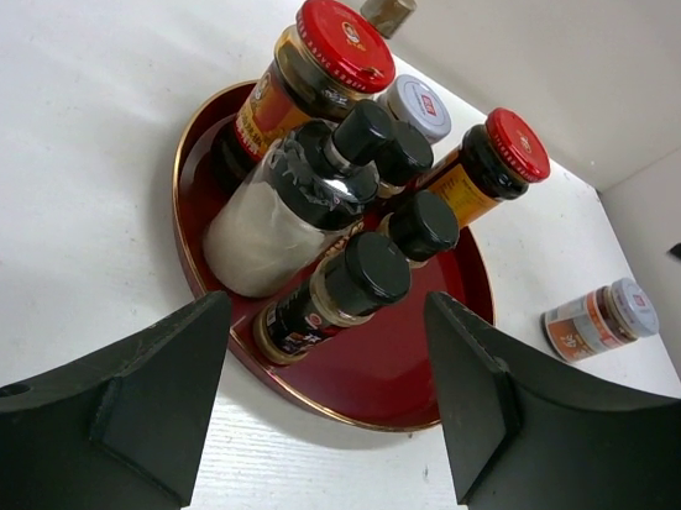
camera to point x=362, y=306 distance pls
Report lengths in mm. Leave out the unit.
239

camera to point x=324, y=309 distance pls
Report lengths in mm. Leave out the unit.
252

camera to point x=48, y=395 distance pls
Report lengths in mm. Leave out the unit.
72

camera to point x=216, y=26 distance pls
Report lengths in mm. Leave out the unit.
432

